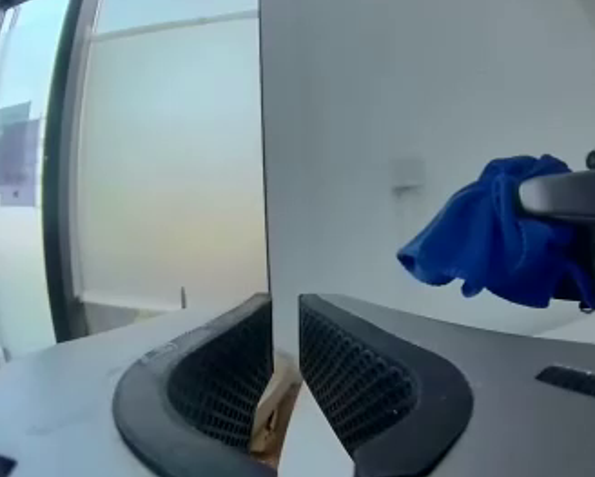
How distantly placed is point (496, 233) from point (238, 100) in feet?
3.284

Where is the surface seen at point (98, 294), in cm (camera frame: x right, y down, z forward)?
(-86.1, 29.5, 107.7)

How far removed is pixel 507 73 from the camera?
0.640 m

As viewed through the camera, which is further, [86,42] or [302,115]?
[86,42]

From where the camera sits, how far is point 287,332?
0.724m

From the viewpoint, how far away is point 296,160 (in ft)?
2.171

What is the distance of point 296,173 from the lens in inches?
26.24

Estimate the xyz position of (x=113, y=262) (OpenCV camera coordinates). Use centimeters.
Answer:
(-77.1, 13.7, 105.2)

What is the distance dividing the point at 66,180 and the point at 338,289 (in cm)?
116.2

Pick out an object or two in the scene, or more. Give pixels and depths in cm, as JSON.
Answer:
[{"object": "cloth", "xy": [490, 229], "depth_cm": 16.2}]

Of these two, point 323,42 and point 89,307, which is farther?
point 89,307

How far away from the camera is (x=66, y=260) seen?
98.8cm

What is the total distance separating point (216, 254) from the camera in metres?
1.043

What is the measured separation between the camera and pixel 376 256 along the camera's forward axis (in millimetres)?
723

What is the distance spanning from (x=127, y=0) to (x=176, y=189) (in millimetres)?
997

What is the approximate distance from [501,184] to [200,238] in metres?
1.010

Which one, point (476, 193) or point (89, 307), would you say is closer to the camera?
point (476, 193)

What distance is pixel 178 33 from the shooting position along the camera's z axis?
2.892 feet
